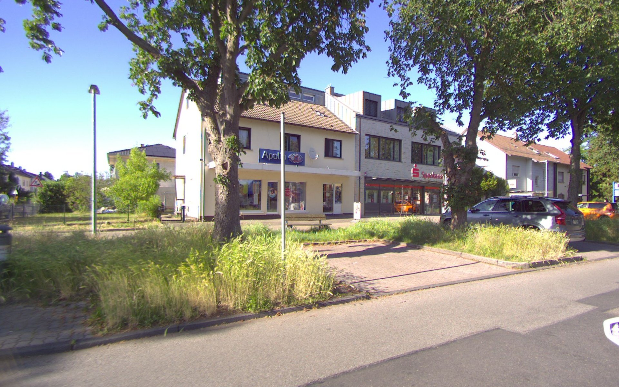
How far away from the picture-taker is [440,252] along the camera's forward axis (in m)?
8.94

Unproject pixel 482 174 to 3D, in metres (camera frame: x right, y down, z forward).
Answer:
(18.19, -2.16, 33.79)

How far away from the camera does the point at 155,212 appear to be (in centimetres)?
1697

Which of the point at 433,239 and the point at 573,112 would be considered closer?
the point at 433,239

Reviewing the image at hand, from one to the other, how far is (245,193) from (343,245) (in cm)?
1143

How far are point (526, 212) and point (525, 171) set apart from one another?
33.2 meters

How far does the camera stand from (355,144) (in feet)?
79.8

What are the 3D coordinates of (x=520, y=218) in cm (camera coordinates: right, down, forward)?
(721, 75, 1096)

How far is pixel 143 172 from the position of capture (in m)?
26.2

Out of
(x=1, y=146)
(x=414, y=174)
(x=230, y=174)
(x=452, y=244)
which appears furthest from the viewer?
(x=1, y=146)

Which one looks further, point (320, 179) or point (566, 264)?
point (320, 179)

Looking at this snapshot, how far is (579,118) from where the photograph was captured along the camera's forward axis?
15.0 m

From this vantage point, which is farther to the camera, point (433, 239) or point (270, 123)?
point (270, 123)

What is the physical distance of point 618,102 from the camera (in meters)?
13.0

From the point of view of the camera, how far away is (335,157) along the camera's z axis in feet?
76.3

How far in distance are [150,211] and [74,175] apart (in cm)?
1296

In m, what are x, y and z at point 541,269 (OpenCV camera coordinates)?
(5.21, 1.61, 7.21)

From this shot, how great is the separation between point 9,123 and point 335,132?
36.7 m

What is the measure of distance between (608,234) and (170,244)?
16518mm

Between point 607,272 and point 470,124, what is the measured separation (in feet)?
18.8

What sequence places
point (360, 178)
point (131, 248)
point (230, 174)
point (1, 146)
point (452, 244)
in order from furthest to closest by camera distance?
1. point (1, 146)
2. point (360, 178)
3. point (452, 244)
4. point (230, 174)
5. point (131, 248)

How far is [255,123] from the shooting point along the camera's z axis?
19.9 metres

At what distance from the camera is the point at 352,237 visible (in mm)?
11229
